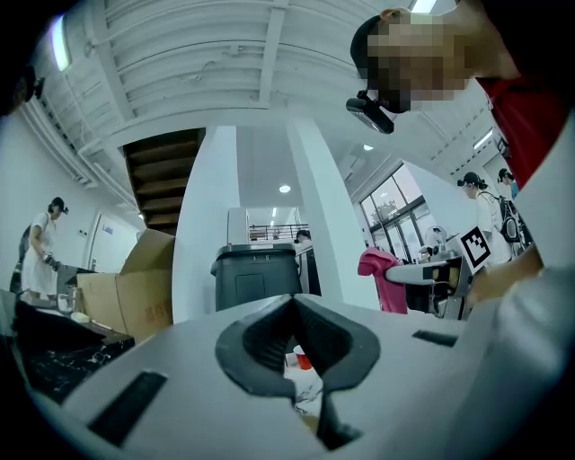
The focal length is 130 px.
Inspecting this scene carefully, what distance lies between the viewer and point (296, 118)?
1.09 metres

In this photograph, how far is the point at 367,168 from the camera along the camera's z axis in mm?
4872

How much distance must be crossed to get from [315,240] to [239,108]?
1.46 metres

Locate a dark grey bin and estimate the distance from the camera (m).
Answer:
(255,275), 0.752 m

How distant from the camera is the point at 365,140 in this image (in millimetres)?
1563

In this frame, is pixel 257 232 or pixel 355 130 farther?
pixel 257 232

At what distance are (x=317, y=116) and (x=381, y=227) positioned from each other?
6468mm

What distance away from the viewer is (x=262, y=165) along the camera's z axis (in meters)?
3.90

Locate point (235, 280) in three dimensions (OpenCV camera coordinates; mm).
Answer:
(-295, 292, 704)

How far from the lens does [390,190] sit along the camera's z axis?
208.42 inches

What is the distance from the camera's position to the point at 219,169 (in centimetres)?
147.9

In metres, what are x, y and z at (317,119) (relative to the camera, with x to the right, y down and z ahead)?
(0.326, -1.240, 1.271)

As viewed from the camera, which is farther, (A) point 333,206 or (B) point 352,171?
(B) point 352,171

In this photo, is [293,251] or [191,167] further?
[191,167]

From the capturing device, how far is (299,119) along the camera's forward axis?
109.5 cm

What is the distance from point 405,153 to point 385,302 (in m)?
2.92

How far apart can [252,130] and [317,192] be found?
3.22 m

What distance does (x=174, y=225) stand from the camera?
5.962 feet
